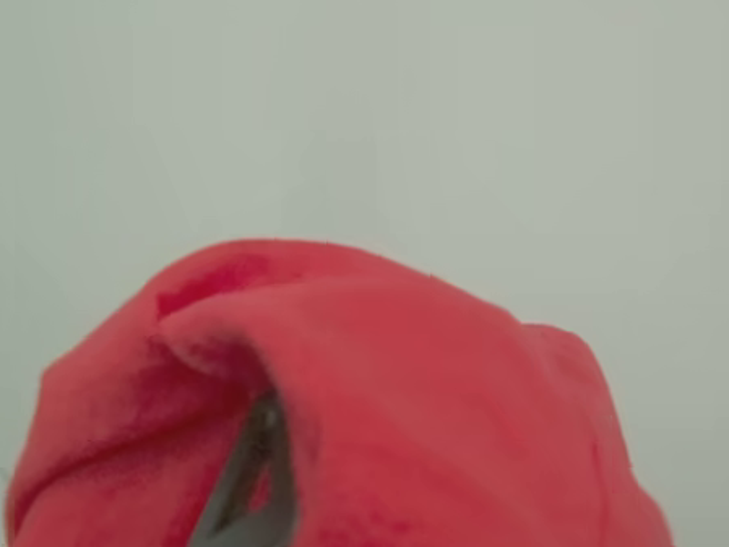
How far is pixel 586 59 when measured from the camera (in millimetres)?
477

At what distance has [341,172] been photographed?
0.55 m

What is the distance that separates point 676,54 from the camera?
0.46m

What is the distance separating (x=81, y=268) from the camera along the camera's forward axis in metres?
0.64

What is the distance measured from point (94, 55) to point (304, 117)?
0.17 m

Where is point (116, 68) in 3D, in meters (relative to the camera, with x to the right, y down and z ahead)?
(-0.181, -0.147, 0.584)

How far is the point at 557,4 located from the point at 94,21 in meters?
0.32

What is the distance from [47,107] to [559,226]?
391 mm

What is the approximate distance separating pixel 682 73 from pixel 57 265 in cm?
48.1

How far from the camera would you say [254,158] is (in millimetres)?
564

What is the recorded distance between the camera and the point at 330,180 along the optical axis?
549mm

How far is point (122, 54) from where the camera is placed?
578 millimetres

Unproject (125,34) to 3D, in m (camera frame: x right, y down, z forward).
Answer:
(-0.169, -0.168, 0.572)

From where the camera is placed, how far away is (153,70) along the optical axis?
572 millimetres

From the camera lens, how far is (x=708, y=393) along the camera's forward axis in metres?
0.50

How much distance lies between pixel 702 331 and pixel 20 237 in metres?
0.52

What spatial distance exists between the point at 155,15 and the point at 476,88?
230mm

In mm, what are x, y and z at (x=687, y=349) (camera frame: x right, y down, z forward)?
(199, 48, 496)
